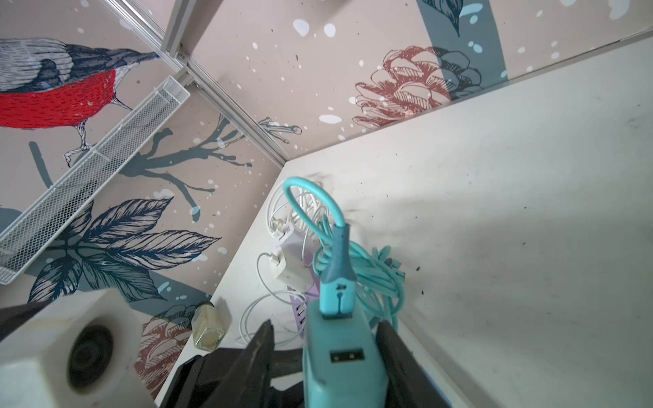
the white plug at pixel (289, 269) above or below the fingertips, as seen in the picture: Above.
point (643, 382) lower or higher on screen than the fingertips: Lower.
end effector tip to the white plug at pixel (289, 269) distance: 22.6 centimeters.
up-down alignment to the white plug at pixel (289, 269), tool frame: Down: 12.9 centimeters.
